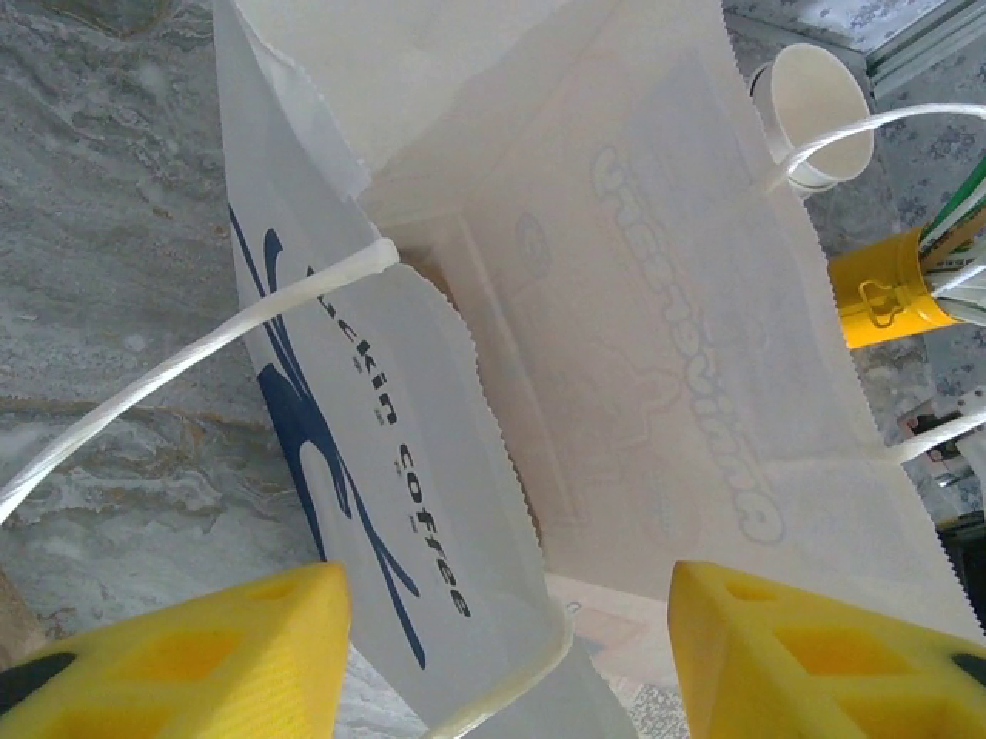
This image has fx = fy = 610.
Operator: What is the separation between the fingertips and the bag at [663, 308] (mm)? Roughly is fine. Just the number.
Robot: 125
